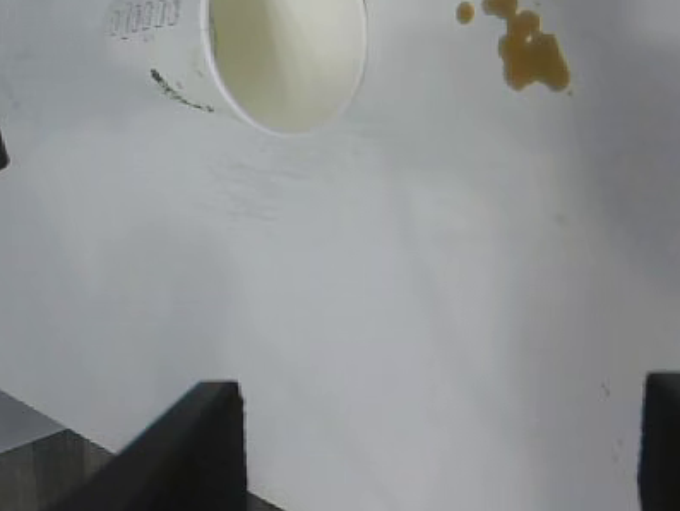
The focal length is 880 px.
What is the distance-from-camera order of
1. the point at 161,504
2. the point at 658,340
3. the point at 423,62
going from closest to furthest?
the point at 161,504 < the point at 658,340 < the point at 423,62

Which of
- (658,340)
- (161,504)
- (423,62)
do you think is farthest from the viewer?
(423,62)

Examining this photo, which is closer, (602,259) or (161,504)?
(161,504)

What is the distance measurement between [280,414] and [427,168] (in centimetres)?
15.2

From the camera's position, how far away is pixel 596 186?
320 mm

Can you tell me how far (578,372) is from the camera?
0.334 m

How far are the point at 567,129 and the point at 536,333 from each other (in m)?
0.081

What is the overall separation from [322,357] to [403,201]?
0.089 m

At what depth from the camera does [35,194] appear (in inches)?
22.14

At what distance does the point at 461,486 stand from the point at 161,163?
233 millimetres

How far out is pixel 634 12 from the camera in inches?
11.95

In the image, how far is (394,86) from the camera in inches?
14.81

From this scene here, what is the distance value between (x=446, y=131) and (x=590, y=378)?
0.379 ft

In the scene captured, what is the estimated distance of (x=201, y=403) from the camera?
11.3 centimetres

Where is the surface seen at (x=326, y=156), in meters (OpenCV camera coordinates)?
(-0.006, -0.046, 0.406)

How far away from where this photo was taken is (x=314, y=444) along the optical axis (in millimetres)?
430

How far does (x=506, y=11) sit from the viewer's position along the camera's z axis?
0.337 metres

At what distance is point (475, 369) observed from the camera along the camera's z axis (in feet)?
1.197

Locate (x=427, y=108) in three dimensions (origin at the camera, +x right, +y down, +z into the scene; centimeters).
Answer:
(3.7, -6.2, 36.6)

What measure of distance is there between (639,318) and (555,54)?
0.104m

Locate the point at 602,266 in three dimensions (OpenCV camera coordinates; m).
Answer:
(0.098, 0.004, 0.322)

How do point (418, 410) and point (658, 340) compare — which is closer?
point (658, 340)
